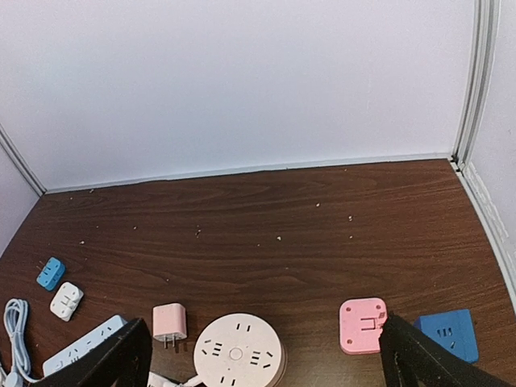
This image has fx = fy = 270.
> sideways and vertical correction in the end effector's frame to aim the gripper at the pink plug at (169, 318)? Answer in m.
left: 0.120, down: 0.186
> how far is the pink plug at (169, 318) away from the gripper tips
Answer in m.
0.271
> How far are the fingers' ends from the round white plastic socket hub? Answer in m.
0.212
